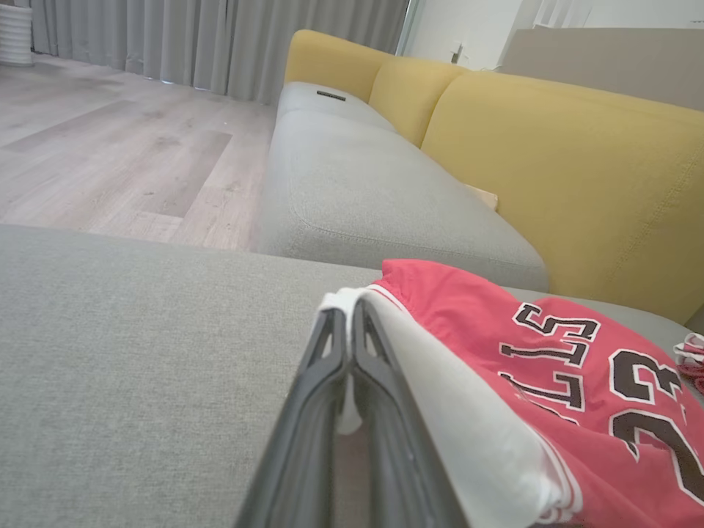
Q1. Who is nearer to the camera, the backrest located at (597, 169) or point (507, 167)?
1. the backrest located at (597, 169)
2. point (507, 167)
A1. 1.

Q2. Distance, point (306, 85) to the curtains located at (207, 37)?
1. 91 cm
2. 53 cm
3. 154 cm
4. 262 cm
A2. 3.

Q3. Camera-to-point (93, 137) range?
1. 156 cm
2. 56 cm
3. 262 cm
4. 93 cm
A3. 1.

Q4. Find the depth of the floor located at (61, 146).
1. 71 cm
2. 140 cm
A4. 2.

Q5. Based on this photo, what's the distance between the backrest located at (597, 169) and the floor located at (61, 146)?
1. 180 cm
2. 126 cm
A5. 1.

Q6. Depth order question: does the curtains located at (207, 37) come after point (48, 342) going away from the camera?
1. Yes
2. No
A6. 1.

